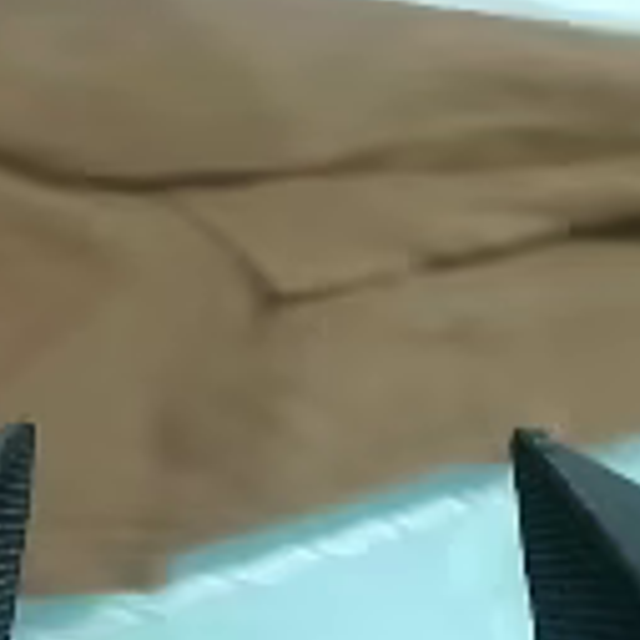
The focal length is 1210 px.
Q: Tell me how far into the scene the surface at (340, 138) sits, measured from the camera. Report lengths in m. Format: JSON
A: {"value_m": 0.410}
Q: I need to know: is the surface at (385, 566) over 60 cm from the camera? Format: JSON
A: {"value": false}
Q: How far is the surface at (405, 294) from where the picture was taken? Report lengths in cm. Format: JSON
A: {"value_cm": 43.2}
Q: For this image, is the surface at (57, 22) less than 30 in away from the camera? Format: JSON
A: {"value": true}
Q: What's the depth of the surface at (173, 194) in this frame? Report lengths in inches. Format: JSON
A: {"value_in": 14.8}
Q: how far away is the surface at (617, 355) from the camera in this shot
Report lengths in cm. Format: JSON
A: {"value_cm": 49.6}
